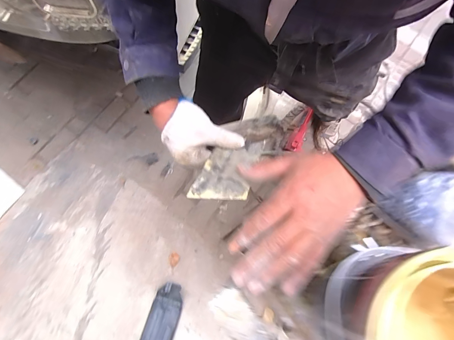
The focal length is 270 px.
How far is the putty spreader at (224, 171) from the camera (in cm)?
38.0
